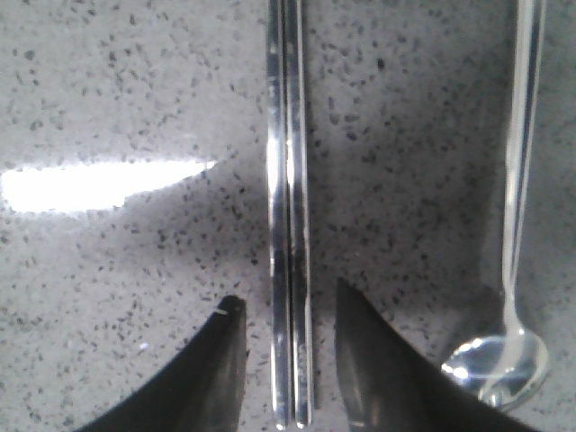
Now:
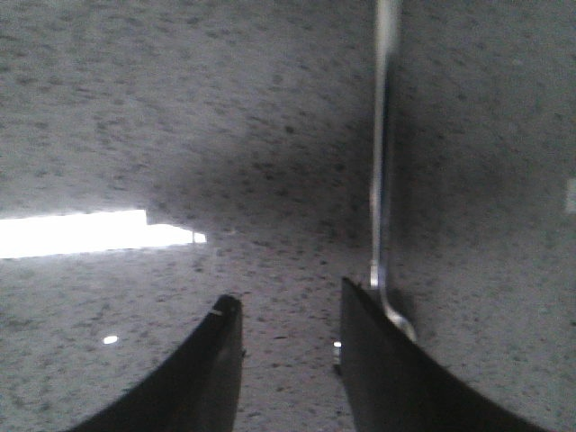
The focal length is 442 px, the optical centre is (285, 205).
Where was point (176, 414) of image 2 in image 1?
on the gripper
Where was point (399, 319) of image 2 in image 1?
[523, 335]
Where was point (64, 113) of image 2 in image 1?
[64, 38]
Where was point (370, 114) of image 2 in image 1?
[509, 42]
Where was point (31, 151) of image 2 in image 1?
[22, 94]
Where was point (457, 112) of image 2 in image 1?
out of view
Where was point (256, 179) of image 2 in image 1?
[335, 138]
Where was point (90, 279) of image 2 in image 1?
[108, 270]
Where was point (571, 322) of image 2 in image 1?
out of view
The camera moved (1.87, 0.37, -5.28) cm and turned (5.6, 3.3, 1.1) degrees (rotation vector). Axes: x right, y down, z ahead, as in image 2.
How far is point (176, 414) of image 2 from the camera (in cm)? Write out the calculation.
Match in image 1: it moves with the camera, so can't triangulate
Estimated depth ≈ 6.6 cm
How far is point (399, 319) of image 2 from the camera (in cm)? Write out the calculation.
Match in image 1: (523, 335)
Lens distortion: small
Corrected for the turn = (523, 335) rotated by (-5.6, -3.3, -1.1) degrees = (501, 374)
Parallax in x = 501 - 399 = 102 px
Pixels from centre = 501 - 285 = 216 px
Depth = (focal length · move right - pixels from centre · move ahead) / parallax = (442 · 1.87 - 216 · (-5.28)) / 102 = (826.54 - (-1140.48)) / 102 = 1967.02 / 102 = 19.3 cm
